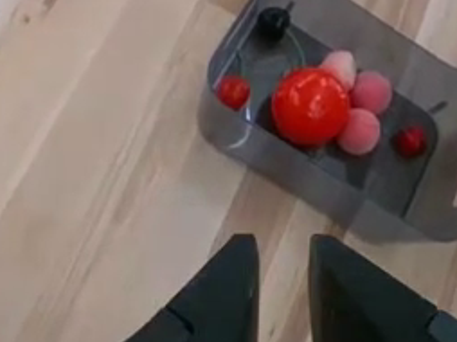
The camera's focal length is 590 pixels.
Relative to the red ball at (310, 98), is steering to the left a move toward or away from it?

away from

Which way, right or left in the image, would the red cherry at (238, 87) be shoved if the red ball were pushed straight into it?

left

